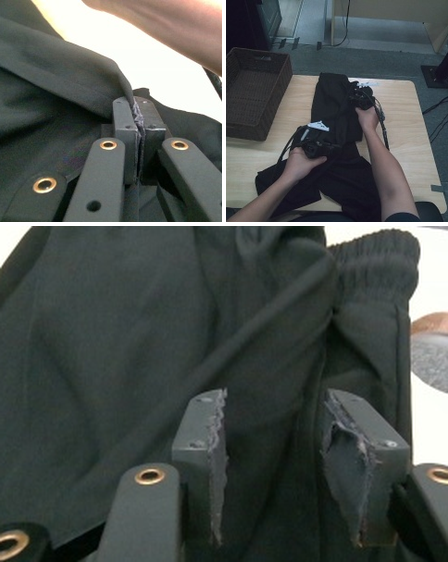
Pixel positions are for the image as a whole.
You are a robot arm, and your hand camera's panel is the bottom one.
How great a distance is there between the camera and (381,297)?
5.50 inches

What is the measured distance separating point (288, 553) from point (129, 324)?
105 millimetres

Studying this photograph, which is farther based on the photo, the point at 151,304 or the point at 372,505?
the point at 151,304

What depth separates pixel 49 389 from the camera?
157 millimetres

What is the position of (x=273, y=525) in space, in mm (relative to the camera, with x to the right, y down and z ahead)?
(14, 38, 101)

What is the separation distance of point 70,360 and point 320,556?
0.119 m

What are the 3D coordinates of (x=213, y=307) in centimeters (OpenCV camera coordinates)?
(-0.4, -3.6, 14.9)

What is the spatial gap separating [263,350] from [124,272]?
8.0cm

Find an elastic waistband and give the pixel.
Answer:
(377, 247)

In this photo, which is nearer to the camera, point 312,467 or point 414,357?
point 312,467

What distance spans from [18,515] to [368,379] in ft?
0.442

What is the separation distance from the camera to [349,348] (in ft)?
0.424

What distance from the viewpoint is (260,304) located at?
0.143 metres

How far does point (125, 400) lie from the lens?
0.438ft

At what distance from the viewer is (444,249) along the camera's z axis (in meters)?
0.183

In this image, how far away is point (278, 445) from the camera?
10.9 centimetres

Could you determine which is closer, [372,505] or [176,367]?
[372,505]

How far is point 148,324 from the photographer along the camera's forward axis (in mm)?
145
